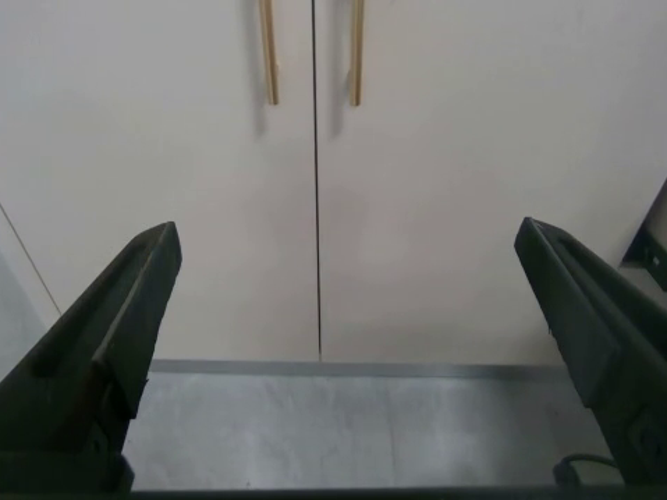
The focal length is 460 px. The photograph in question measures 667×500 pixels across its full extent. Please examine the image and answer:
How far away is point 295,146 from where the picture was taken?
517mm

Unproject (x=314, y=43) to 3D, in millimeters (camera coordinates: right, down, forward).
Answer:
(-18, -203, 447)

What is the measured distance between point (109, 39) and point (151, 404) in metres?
0.62

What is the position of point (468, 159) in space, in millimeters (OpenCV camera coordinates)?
(157, -104, 528)

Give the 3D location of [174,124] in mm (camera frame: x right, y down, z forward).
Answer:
(-174, -139, 499)

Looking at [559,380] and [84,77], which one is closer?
[84,77]

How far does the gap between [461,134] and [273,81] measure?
0.701 feet

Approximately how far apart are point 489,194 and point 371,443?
46.6 cm

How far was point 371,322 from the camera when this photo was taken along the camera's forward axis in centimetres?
70.8

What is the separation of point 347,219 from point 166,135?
0.776 ft

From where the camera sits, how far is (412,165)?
0.53 m

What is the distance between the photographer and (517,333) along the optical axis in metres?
0.72

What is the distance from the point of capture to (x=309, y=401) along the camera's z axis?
0.82 meters

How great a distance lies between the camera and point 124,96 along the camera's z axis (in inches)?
18.82

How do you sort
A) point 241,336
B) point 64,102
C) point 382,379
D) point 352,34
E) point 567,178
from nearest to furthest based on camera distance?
point 352,34, point 64,102, point 567,178, point 241,336, point 382,379

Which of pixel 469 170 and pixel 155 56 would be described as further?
pixel 469 170

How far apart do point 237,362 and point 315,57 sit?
586 millimetres

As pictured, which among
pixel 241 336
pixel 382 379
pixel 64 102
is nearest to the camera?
pixel 64 102

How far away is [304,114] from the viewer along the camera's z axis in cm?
49.3

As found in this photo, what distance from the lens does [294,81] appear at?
0.47 metres

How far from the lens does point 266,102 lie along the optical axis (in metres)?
0.48

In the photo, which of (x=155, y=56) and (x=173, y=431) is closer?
(x=155, y=56)

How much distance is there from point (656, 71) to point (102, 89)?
1.868ft
